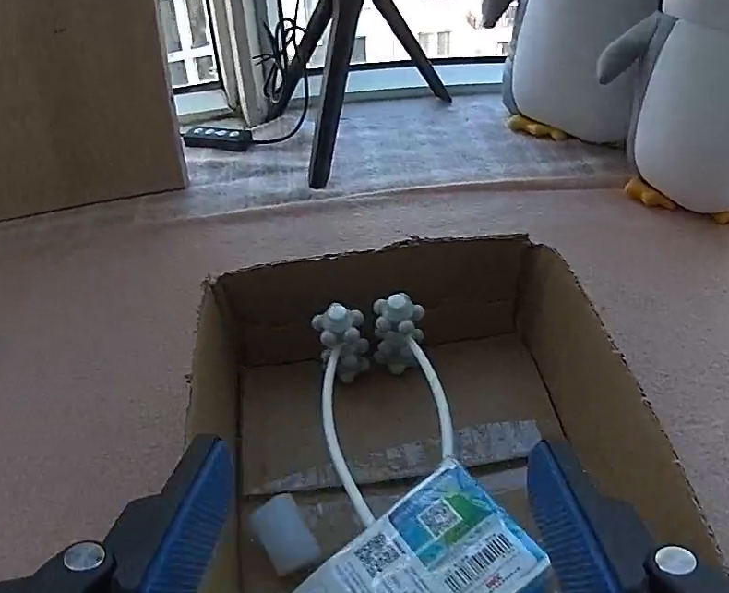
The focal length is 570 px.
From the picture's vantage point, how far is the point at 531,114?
0.474m

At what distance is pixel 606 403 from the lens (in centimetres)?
21.8

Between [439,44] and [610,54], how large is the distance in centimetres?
21.8

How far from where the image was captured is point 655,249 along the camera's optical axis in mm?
352

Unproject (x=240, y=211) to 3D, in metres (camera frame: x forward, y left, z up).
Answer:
(0.407, 0.091, 0.062)

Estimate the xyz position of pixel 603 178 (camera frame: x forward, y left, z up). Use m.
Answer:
(0.419, -0.190, 0.094)

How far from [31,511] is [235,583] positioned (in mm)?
120

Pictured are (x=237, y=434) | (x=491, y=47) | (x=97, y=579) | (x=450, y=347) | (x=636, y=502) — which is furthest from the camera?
(x=491, y=47)

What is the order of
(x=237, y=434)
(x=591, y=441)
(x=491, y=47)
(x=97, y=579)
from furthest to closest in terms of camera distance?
1. (x=491, y=47)
2. (x=237, y=434)
3. (x=591, y=441)
4. (x=97, y=579)

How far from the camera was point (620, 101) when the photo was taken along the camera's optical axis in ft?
1.359

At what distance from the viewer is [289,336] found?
284mm

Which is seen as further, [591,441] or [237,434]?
[237,434]

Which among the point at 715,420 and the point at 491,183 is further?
the point at 491,183

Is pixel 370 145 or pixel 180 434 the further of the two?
pixel 370 145

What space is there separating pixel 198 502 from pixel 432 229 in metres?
0.307

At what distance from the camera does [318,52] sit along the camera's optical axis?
1.654 feet

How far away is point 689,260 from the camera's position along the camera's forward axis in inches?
13.51

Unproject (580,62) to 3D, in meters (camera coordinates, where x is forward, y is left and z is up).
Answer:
(0.411, -0.175, 0.191)

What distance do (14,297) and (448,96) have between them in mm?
424

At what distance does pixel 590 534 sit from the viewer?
80 millimetres

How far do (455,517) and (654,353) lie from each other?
6.82 inches

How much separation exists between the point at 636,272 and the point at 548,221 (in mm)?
73

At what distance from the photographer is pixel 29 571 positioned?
8.29 inches
